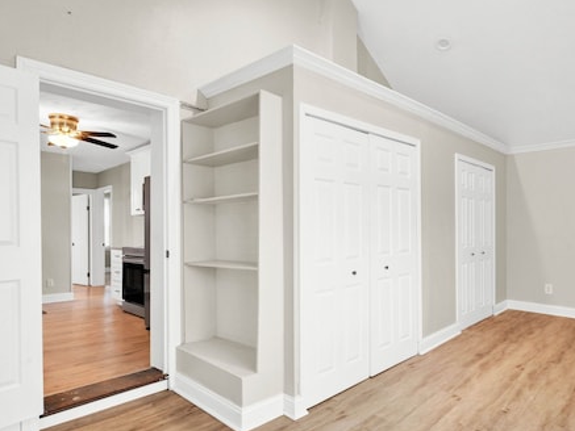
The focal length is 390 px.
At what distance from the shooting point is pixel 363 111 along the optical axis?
3.09 meters

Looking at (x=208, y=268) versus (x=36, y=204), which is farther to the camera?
(x=208, y=268)

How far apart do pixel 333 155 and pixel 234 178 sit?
776 mm

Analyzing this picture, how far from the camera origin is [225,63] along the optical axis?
10.8 feet

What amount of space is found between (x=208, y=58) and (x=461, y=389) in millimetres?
3214

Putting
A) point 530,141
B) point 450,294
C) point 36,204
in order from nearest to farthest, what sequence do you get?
point 36,204, point 450,294, point 530,141

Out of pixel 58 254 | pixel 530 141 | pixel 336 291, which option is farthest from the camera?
pixel 58 254

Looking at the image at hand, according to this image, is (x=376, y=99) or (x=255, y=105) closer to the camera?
(x=255, y=105)

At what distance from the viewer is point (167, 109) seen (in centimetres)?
296

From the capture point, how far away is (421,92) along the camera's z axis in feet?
15.6

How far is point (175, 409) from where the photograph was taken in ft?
8.53

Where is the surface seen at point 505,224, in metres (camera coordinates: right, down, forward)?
(3.20, 0.13, 5.49)

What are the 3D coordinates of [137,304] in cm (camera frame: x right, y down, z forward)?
(-203, 123, 545)

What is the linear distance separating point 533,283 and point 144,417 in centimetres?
517

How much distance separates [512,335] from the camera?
162 inches

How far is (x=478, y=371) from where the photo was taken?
3141mm

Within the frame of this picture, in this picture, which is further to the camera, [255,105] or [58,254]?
[58,254]

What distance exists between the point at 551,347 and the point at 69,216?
23.4ft

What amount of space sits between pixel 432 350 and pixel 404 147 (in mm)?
1966

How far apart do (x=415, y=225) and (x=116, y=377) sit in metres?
2.77

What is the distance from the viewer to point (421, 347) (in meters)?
3.55

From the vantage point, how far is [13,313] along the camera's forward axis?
7.29 ft

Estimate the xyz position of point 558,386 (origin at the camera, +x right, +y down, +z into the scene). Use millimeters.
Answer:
(2074, 1314, 2787)
